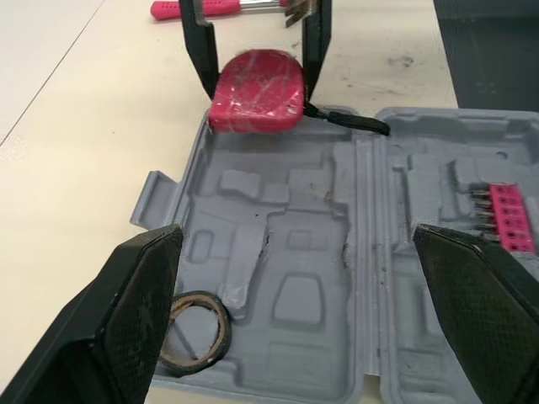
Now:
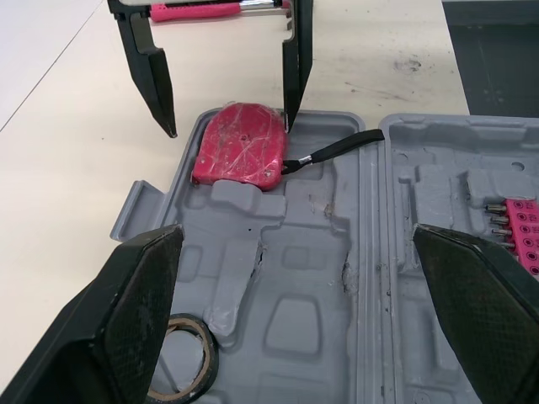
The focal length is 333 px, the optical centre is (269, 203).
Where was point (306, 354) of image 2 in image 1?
[311, 324]
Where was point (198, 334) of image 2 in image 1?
[212, 309]
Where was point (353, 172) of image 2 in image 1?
[350, 162]
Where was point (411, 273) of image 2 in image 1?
[404, 252]
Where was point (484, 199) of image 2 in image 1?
[470, 184]
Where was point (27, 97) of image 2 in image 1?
[37, 93]
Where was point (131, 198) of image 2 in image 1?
[147, 187]
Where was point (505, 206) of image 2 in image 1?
[489, 191]
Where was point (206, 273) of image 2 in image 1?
[218, 255]
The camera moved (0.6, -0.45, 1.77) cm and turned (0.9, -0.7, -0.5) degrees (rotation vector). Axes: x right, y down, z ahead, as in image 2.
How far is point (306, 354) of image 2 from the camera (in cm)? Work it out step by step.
Same point in image 1: (311, 324)
Lens distortion: small
Without the rotation = (311, 324) rotated by (-0.9, 0.7, 0.5) degrees = (314, 331)
Disparity in y = 331 − 354 = -23 px
Pixels from centre = 331 − 203 = 128 px
Depth = (focal length × move down − pixels from centre × move ahead) ÷ disparity = (333 × (-0.45) − 128 × 1.77) ÷ (-23) = (-149.85 − 226.56) ÷ (-23) = -376.41 ÷ (-23) = 16.4 cm
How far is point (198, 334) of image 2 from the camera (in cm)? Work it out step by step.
Same point in image 1: (212, 309)
Lens distortion: small
Without the rotation = (212, 309) rotated by (-0.9, 0.7, 0.5) degrees = (215, 314)
Disparity in y = 314 − 334 = -20 px
Pixels from centre = 314 − 203 = 111 px
Depth = (focal length × move down − pixels from centre × move ahead) ÷ disparity = (333 × (-0.45) − 111 × 1.77) ÷ (-20) = (-149.85 − 196.47) ÷ (-20) = -346.32 ÷ (-20) = 17.3 cm
